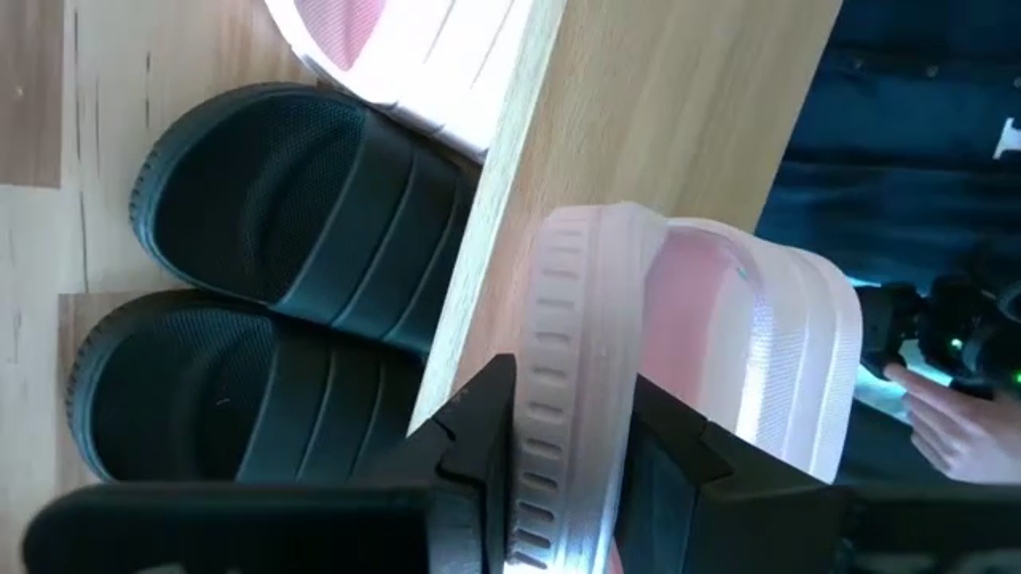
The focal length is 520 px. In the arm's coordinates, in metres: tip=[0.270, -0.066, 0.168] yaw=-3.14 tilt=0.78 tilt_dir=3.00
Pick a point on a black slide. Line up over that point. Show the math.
Black slide: pixel (303, 204)
Where the gripper would land: (264, 216)
Error right in the image ≈ 0.015 m
Error up in the image ≈ 0.004 m
Image right, in the arm's axes = (cos(yaw), sin(yaw)) = (cos(-3.14), sin(-3.14)) = (-1.000, -0.002)
Image up, in the arm's axes = (-sin(yaw), cos(yaw)) = (0.002, -1.000)
Move = error right × image right + error up × image up = 0.015 × (-1.000, -0.002) + 0.004 × (0.002, -1.000) = (-0.015, -0.004) m
New position = tip + move = (0.270, -0.066) + (-0.015, -0.004) = (0.255, -0.070) m
Length of the move = √((-0.015)² + (-0.004)²) = 0.016 m
Lined up already (within 0.02 m)? 0.016 < 0.02, so yes
